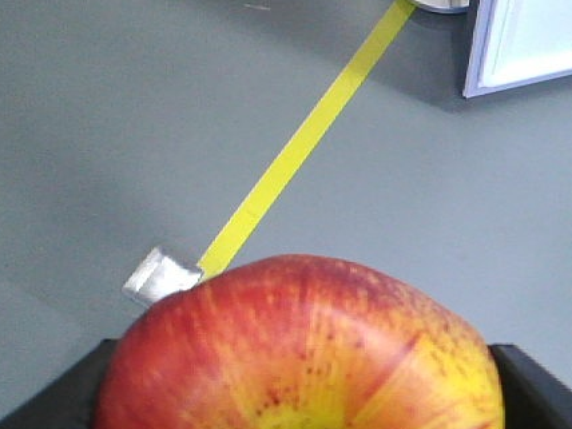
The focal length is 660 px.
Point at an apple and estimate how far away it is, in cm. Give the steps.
Position in the image: (297, 413)
Endpoints: (95, 410), (501, 410)
Size in pixels = 501 - 95 = 406 px
Actual size: about 6.2 cm
Depth = focal length * actual size / size in pixels = 660 * 6.2 / 406 = 10.1 cm
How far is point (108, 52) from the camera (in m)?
1.544
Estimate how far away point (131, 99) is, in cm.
146.8
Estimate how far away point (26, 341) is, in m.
1.209
